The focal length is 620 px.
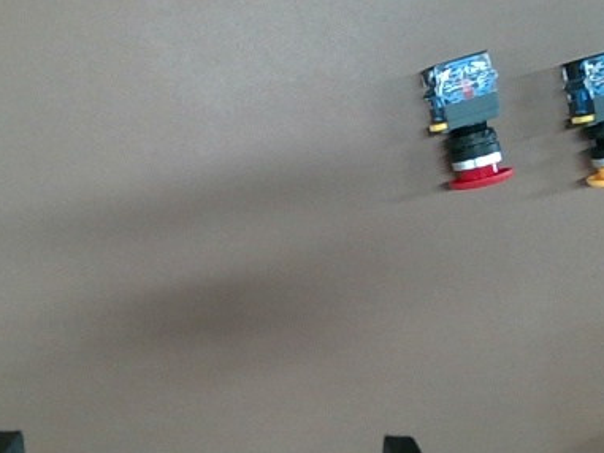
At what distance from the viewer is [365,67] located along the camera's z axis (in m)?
0.389

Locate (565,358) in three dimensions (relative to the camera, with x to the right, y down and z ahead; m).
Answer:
(0.181, 0.092, 0.438)

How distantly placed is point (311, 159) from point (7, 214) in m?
0.201

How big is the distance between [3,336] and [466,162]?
12.69 inches

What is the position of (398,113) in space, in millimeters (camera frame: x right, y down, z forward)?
(61, -72, 396)

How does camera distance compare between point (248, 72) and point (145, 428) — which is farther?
point (145, 428)

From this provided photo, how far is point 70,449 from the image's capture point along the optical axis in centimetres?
41.8

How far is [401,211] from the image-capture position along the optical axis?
1.339 feet

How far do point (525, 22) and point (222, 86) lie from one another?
7.58 inches

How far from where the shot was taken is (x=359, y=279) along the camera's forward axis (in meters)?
0.414

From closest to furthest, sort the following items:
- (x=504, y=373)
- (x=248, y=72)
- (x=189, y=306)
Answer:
(x=248, y=72) → (x=189, y=306) → (x=504, y=373)

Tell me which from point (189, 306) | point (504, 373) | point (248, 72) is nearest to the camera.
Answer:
point (248, 72)

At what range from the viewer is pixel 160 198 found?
392 millimetres

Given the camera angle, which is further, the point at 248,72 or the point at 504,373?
the point at 504,373

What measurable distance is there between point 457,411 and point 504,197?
15.3 centimetres

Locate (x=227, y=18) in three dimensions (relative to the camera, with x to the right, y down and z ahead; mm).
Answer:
(-46, -129, 376)

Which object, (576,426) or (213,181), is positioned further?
(576,426)

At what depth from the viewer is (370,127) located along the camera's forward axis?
0.396m

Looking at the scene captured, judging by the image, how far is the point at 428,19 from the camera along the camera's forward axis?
387mm

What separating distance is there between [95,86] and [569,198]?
0.315 metres

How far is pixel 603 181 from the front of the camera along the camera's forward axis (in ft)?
1.292

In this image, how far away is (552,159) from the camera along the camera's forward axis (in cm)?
41.1

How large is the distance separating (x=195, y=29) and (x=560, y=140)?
0.243 meters
